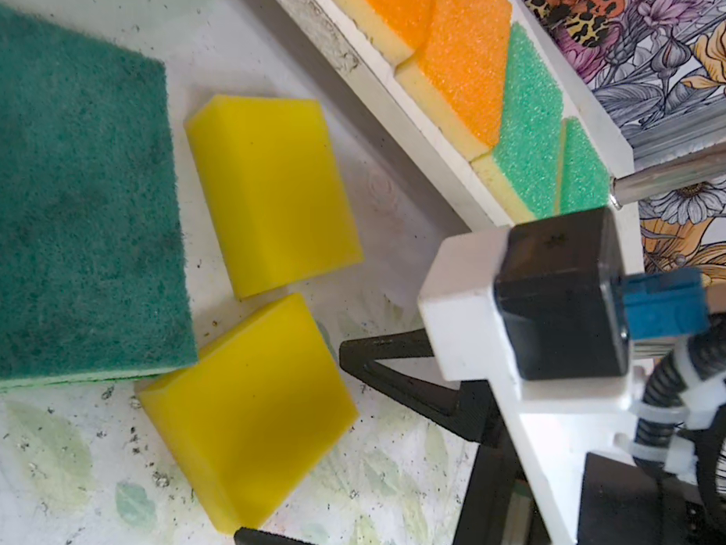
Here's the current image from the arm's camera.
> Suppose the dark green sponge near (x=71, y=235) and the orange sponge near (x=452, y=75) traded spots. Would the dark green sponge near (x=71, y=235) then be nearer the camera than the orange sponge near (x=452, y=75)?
no
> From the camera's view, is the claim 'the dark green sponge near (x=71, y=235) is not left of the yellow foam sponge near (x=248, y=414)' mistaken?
yes
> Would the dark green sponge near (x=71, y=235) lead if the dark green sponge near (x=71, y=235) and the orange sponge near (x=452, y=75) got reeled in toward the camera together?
yes
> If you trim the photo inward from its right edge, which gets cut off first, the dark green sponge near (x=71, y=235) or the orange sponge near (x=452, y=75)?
the orange sponge
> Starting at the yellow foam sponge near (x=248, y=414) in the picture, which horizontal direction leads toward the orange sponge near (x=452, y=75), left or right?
right
